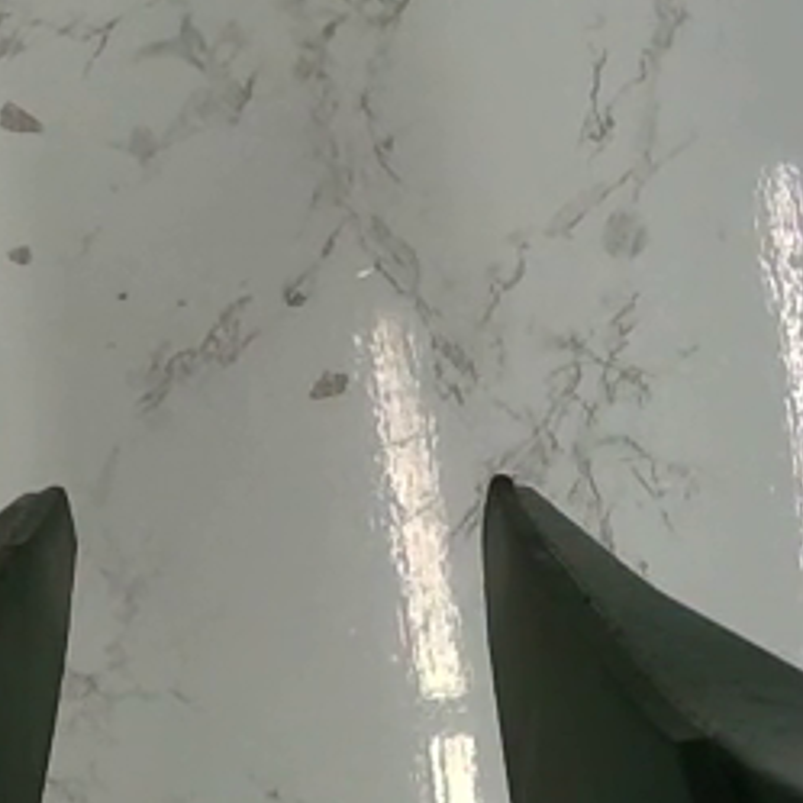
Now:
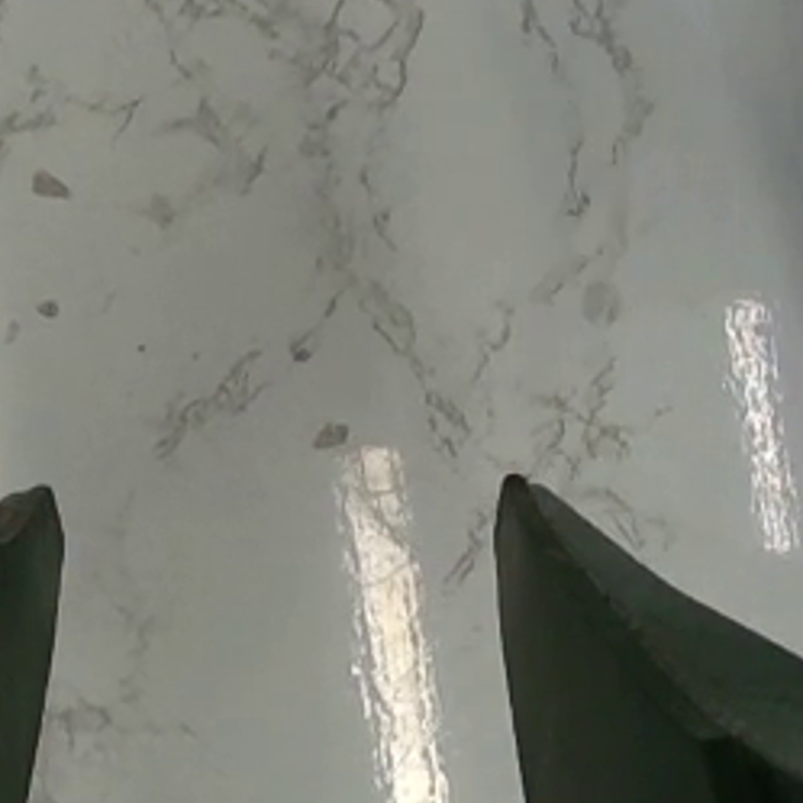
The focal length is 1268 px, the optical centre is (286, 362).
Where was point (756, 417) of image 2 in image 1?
[788, 355]
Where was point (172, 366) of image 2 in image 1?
[156, 314]
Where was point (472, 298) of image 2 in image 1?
[483, 233]
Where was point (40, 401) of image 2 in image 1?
[14, 355]
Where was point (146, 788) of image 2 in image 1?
[137, 754]
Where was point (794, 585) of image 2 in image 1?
out of view
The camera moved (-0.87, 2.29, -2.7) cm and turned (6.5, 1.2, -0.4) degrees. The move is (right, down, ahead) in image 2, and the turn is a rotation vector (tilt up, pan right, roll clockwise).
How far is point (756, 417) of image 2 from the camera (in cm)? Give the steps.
Same point in image 1: (788, 355)
Lens distortion: small
With the camera's turn undone = (788, 355) rotated by (-6.5, -1.2, 0.4) degrees = (760, 502)
Shift in y = 502 - 417 = 85 px
Pixels from centre = 502 - 362 = 140 px
Depth = (focal length * move down - pixels from centre * move ahead) / shift = (1268 * 2.29 - 140 * (-2.7)) / 85 = (2903.72 - (-378)) / 85 = 3281.72 / 85 = 38.6 cm
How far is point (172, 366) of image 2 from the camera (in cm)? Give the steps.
Same point in image 1: (156, 314)
Lens distortion: small
With the camera's turn undone = (156, 314) rotated by (-6.5, -1.2, 0.4) degrees = (129, 457)
Shift in y = 457 - 366 = 91 px
Pixels from centre = 457 - 362 = 95 px
Depth = (focal length * move down - pixels from centre * move ahead) / shift = (1268 * 2.29 - 95 * (-2.7)) / 91 = (2903.72 - (-256.5)) / 91 = 3160.22 / 91 = 34.7 cm
